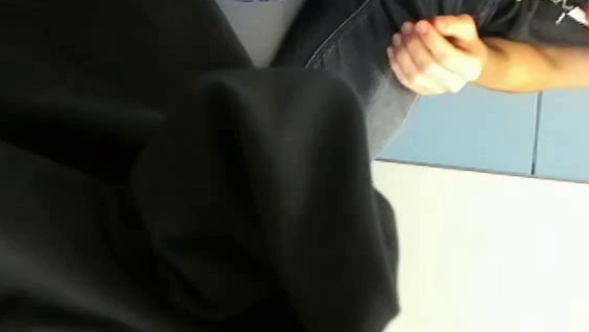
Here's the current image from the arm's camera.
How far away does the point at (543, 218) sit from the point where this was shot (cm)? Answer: approximately 183.4 centimetres
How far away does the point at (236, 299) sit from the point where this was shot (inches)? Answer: approximately 5.7 inches
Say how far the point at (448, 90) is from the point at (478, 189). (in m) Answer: approximately 1.021 metres
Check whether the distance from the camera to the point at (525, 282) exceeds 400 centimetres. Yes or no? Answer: no
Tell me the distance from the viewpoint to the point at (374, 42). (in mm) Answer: approximately 953 millimetres
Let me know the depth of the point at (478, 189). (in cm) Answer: approximately 192.5 centimetres
